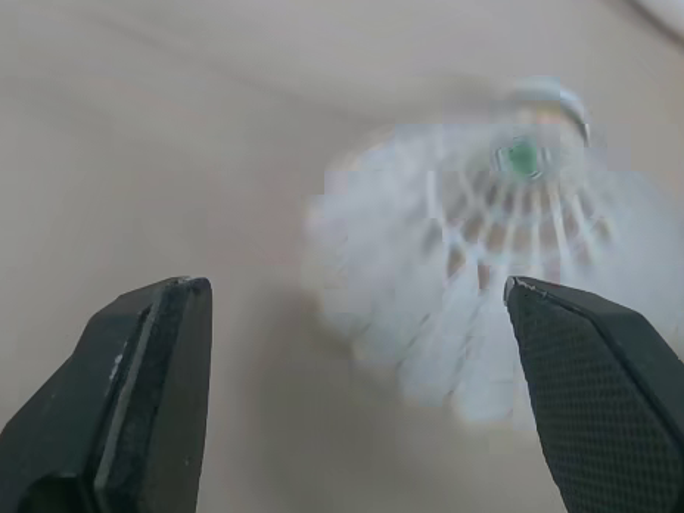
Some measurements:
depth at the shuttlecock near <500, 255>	0.134 meters.
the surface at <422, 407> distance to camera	0.111 meters.
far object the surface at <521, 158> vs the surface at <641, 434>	The surface at <521, 158>.
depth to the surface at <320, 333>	0.118 meters.
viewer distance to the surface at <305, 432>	0.101 meters.
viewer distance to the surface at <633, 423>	0.068 meters.
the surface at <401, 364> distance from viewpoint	0.117 meters.
